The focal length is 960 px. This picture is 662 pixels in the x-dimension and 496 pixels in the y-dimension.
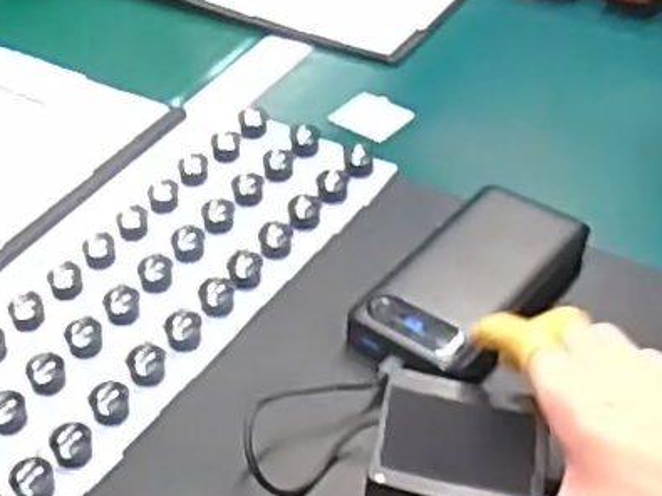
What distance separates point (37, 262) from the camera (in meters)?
0.590

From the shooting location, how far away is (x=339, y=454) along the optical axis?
49.7 cm

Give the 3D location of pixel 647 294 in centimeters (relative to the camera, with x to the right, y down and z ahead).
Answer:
(18.4, 2.9, 60.7)

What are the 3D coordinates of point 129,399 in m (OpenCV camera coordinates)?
(-0.111, 0.083, 0.515)

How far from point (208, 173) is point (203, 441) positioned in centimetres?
22.5

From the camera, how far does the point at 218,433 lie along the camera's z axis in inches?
20.10

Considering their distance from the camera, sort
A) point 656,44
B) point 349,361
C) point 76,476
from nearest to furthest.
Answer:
point 76,476 → point 349,361 → point 656,44

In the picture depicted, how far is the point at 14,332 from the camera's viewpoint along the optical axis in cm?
55.0

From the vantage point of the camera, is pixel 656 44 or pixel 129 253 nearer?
pixel 129 253

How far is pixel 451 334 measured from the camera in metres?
0.539

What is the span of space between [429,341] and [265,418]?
0.102m

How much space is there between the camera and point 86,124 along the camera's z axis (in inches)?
29.24

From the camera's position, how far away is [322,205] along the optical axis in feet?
2.113

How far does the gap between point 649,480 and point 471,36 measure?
53.3cm

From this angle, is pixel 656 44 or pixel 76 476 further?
pixel 656 44

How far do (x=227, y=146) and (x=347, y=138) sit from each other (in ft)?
0.317

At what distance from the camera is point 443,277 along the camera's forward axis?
0.571 metres

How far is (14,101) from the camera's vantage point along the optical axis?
0.760 m

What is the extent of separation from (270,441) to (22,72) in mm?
445

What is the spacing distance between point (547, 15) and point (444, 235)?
33.3 cm

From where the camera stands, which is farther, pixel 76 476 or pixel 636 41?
pixel 636 41

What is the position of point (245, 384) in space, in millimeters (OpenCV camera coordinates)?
(-49, 78, 540)

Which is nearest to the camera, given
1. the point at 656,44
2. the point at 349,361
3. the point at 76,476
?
the point at 76,476
